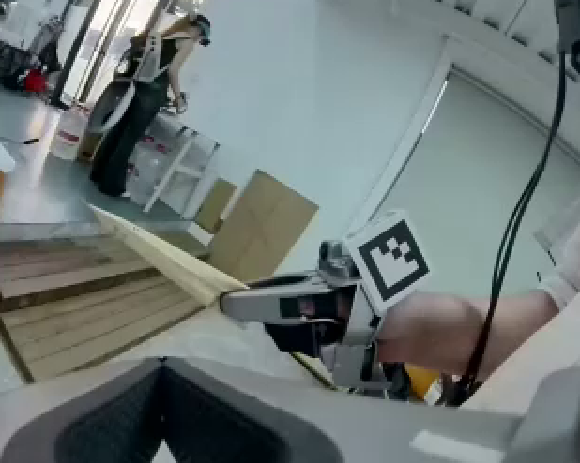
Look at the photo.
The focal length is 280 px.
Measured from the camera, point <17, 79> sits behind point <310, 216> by 0.48 m.
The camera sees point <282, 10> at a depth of 2.29 m.
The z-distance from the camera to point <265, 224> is 2.41 m.
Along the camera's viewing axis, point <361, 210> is 2.32 m out.
